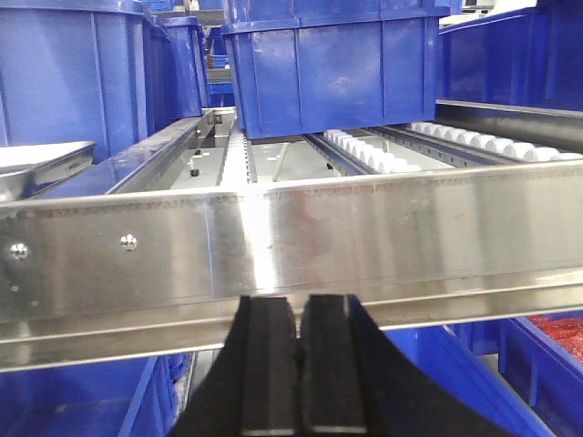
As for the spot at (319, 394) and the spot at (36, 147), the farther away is the spot at (36, 147).
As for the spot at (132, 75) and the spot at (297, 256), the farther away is the spot at (132, 75).
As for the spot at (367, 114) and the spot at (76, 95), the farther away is the spot at (367, 114).
